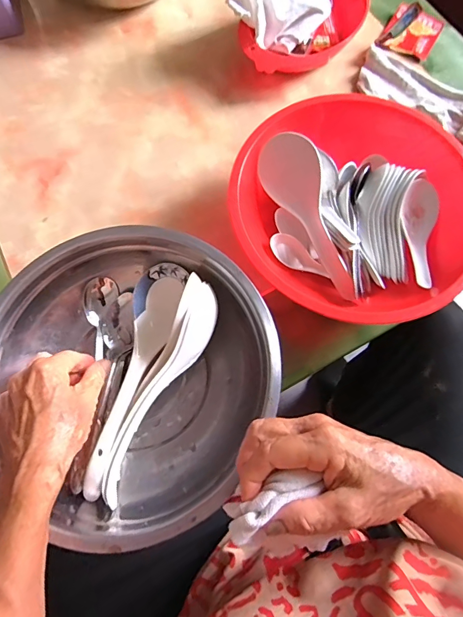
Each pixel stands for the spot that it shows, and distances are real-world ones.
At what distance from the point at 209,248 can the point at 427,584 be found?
0.296 m

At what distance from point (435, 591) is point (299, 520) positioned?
10.4cm

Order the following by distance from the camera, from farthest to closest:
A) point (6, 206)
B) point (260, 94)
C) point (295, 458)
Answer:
point (260, 94) → point (6, 206) → point (295, 458)

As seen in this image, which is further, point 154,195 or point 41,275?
point 154,195

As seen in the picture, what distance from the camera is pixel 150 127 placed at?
1.609 ft

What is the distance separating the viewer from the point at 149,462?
38.6cm

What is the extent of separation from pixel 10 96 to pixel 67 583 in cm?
57.9

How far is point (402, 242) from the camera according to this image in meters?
0.405

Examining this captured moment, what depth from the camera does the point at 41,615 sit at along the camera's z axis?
0.939ft

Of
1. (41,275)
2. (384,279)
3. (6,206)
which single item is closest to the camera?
(41,275)

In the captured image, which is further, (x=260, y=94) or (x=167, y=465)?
(x=260, y=94)

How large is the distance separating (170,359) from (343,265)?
0.190 metres

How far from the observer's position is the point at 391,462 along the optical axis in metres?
0.268

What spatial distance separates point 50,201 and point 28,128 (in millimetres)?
115

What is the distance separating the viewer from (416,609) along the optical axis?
0.255 metres

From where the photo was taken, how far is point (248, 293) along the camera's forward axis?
1.187ft

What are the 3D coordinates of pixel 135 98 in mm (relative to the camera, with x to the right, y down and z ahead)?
(-127, -279, 502)

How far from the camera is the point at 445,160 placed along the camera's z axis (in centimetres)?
40.1

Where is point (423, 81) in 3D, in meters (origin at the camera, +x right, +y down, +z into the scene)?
(0.261, -0.309, 0.510)

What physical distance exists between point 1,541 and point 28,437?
2.47 inches

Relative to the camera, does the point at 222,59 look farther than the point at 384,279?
Yes

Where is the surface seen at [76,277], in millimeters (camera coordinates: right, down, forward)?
(-161, -34, 411)

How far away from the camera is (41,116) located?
0.492 meters
